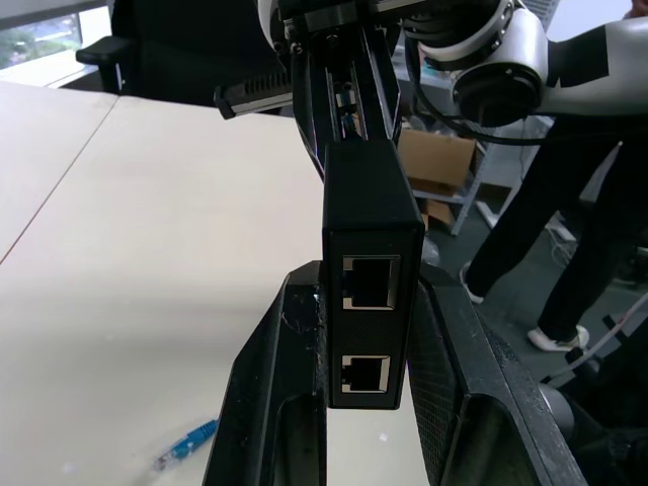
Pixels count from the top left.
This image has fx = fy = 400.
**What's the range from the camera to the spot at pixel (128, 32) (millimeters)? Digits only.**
931

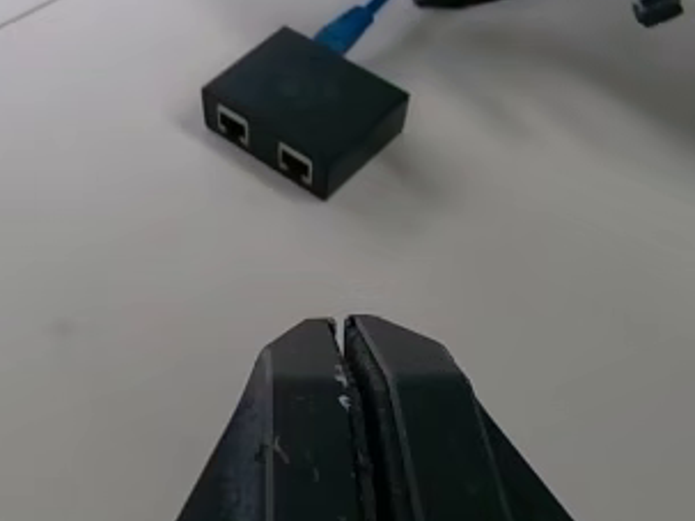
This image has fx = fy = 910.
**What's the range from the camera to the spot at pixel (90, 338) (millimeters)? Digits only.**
238

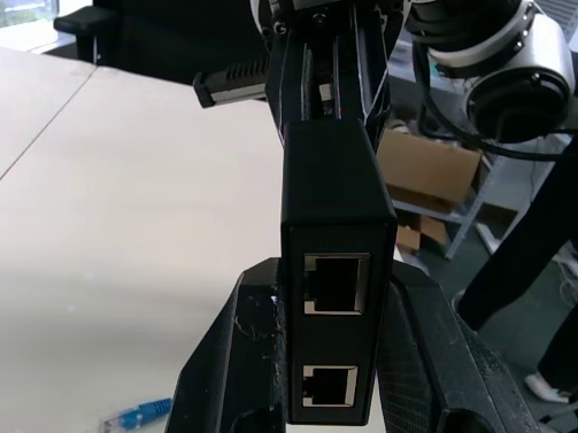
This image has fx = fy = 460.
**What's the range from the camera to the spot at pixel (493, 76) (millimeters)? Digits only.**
264

